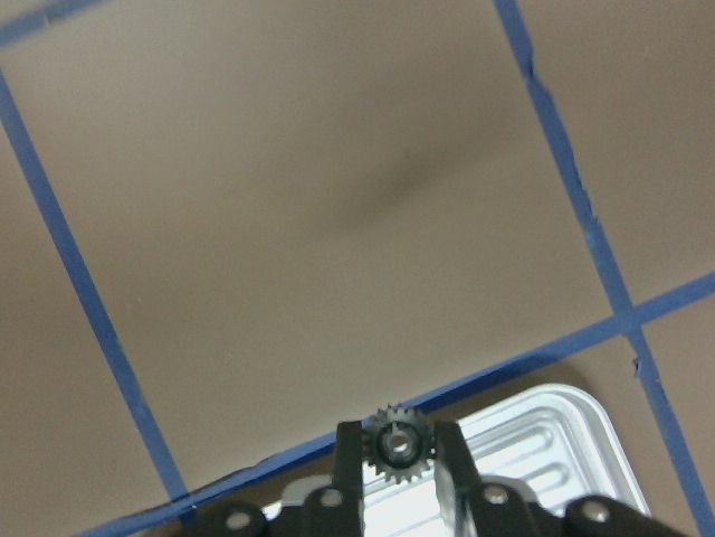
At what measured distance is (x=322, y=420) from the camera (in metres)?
0.257

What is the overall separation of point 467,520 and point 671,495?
202 millimetres

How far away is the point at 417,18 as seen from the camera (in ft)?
0.805

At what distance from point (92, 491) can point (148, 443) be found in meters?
0.039

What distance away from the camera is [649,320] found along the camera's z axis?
0.820 ft

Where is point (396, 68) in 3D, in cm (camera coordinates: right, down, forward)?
(1.7, -9.5, 24.7)

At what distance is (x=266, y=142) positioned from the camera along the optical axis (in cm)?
25.1

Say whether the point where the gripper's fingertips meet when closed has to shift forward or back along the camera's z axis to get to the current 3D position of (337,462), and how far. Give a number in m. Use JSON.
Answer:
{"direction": "back", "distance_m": 0.026}

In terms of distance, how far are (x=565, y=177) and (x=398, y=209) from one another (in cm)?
8.1

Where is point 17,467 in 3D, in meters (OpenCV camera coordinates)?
(-0.175, 0.101, 0.263)

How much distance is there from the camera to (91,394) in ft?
0.853

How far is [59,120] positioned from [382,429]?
0.713 feet

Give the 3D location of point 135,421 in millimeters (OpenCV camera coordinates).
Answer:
(-112, 76, 260)

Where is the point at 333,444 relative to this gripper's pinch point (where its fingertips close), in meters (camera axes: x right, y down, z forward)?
(-0.025, 0.030, 0.098)

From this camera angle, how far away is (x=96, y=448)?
26.1cm

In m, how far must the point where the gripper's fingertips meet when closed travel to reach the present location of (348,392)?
0.098

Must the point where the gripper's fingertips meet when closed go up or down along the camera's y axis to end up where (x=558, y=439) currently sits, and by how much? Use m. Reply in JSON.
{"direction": "down", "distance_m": 0.025}

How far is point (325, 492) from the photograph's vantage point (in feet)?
0.375

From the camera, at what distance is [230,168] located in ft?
0.827

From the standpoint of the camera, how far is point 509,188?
24.9cm

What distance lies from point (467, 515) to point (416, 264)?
0.496 feet

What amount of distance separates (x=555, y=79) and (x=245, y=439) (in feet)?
0.754
